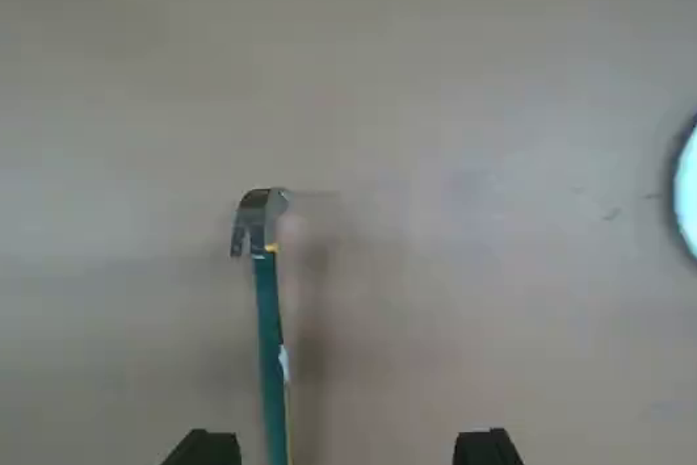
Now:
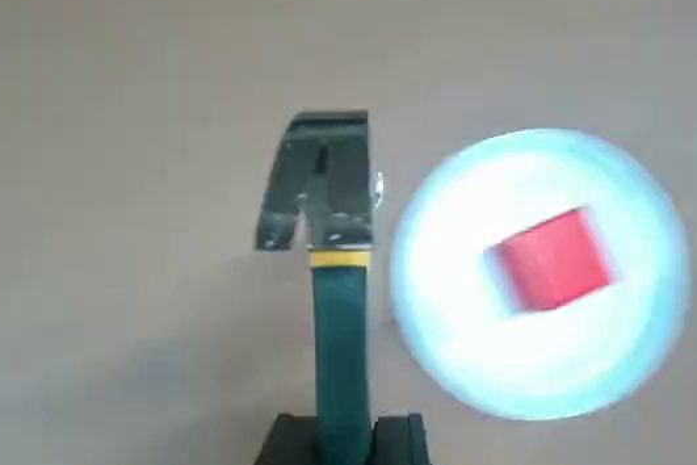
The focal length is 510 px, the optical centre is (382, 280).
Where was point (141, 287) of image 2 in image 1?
[482, 121]
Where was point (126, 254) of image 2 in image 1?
[477, 94]
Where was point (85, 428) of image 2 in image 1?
[420, 215]
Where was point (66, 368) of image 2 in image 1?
[416, 168]
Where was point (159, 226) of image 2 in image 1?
[506, 78]
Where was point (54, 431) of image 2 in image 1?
[398, 211]
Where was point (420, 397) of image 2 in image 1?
[661, 255]
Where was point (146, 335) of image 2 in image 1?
[477, 159]
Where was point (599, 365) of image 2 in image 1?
out of view
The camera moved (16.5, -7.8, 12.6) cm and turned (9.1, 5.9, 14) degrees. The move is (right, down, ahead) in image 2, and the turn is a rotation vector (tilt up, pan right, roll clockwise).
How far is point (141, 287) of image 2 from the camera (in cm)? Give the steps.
Same point in image 1: (482, 121)
Lens distortion: small
With the camera's turn undone = (482, 121) rotated by (-9.1, -5.9, -14) degrees = (396, 195)
Disparity in x = 396 - 141 = 255 px
Pixels from centre = 396 - 382 = 14 px
Depth = (focal length · move right - pixels from centre · move ahead) / disparity = (510 · 16.5 - 14 · 12.6) / 255 = (8415 - 176.4) / 255 = 8238.6 / 255 = 32.3 cm
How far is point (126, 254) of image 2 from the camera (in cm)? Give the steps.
Same point in image 1: (477, 94)
Lens distortion: small
With the camera's turn undone = (477, 94) rotated by (-9.1, -5.9, -14) degrees = (385, 172)
Disparity in x = 385 - 126 = 259 px
Pixels from centre = 385 - 382 = 3 px
Depth = (focal length · move right - pixels from centre · move ahead) / disparity = (510 · 16.5 - 3 · 12.6) / 259 = (8415 - 37.8) / 259 = 8377.2 / 259 = 32.3 cm
